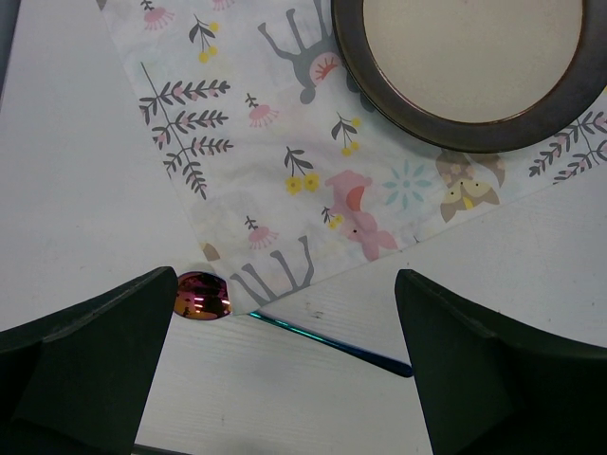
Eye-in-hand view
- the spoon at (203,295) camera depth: 28.2 centimeters.
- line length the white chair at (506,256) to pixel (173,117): No white chair in view.
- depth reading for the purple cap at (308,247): Not in the image.
